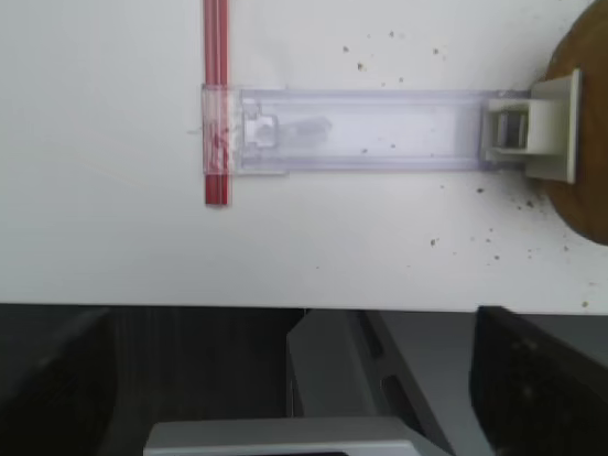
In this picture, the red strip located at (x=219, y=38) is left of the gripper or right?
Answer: Left, no doubt.
